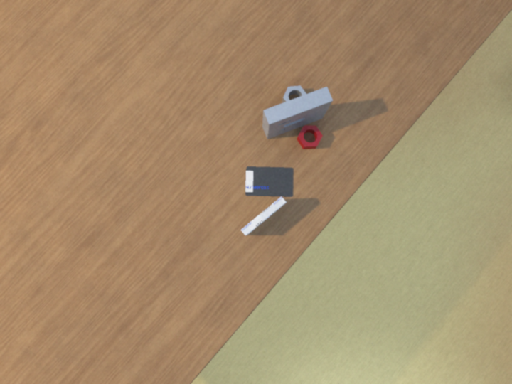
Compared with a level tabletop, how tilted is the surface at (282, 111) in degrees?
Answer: 0 degrees
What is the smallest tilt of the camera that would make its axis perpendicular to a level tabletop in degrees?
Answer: 7 degrees
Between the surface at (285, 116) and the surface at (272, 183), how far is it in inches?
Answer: 5 inches
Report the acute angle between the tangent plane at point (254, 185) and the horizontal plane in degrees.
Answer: 0 degrees
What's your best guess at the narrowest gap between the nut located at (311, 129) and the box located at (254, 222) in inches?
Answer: 4 inches
